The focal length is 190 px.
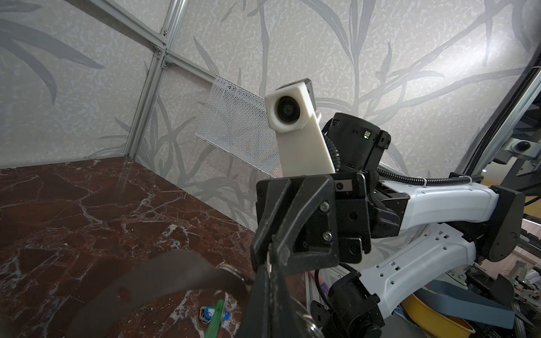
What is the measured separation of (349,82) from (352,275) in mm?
513

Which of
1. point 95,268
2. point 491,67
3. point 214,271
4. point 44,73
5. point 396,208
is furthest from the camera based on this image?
point 491,67

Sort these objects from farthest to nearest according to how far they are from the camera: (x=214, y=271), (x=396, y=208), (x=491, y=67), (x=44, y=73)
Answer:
(x=491, y=67) → (x=44, y=73) → (x=396, y=208) → (x=214, y=271)

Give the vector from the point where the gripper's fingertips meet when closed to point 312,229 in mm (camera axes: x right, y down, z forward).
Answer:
(34, -6, 54)

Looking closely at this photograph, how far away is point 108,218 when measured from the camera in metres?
0.409

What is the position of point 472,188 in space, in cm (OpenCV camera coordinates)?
(32.4, 3.1, 30.3)

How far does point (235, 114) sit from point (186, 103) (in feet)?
0.626

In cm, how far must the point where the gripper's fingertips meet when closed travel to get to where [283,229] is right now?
2.5

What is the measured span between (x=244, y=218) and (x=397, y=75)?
0.666m

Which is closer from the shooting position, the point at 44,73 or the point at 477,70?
the point at 44,73

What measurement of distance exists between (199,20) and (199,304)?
76.6 cm

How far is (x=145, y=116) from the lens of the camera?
696 mm

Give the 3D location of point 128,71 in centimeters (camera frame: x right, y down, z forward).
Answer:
(-44.2, -28.4, 59.6)

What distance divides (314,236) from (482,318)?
0.711m

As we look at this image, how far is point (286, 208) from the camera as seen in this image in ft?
0.479

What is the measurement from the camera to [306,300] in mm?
479

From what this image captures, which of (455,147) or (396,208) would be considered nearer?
(396,208)

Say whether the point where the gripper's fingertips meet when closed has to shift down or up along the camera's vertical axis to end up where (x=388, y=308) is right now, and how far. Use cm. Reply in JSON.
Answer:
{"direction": "down", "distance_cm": 16.8}

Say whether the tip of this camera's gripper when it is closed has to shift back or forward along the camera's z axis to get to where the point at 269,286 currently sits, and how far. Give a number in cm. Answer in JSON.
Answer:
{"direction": "back", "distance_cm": 1.7}

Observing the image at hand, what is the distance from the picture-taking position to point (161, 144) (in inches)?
28.31

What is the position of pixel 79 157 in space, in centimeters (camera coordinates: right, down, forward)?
(-57.2, -3.0, 57.2)

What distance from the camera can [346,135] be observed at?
22.1 cm

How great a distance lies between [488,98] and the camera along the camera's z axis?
21.72 inches

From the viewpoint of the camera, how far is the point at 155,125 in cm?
71.1

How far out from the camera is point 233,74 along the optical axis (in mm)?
648

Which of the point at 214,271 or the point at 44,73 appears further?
the point at 44,73

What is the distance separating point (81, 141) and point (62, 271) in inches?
16.57
